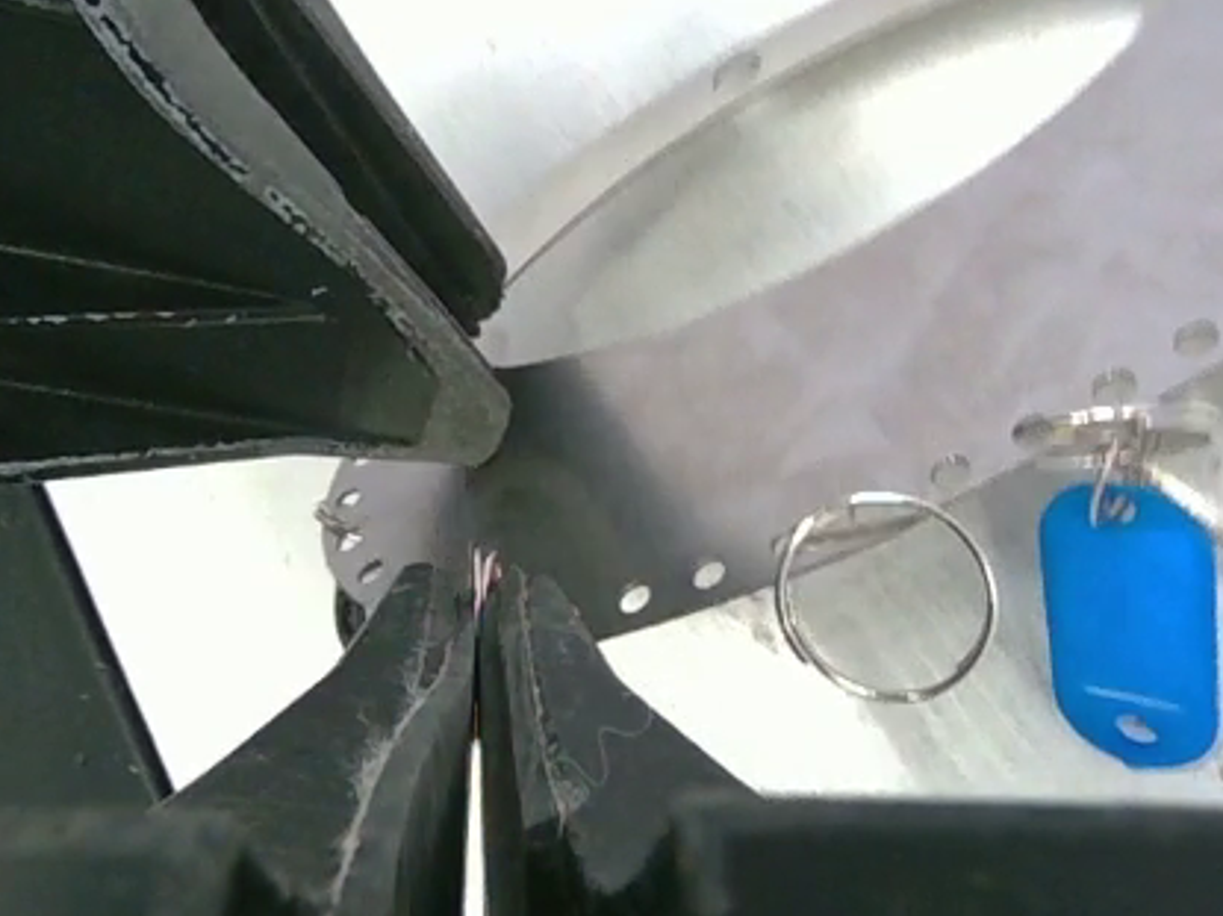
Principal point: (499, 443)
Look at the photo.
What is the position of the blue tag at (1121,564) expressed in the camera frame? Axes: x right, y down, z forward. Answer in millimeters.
90, 18, 184
